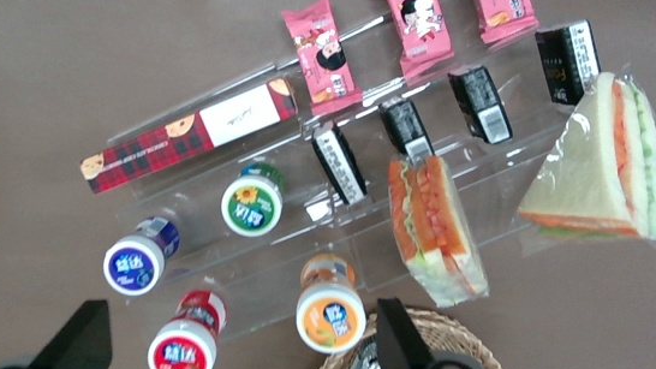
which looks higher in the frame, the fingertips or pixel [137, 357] the fingertips
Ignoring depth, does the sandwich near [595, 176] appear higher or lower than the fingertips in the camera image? higher
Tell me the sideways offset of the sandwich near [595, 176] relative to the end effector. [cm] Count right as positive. 24.3
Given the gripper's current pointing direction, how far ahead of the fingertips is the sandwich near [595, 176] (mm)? 186
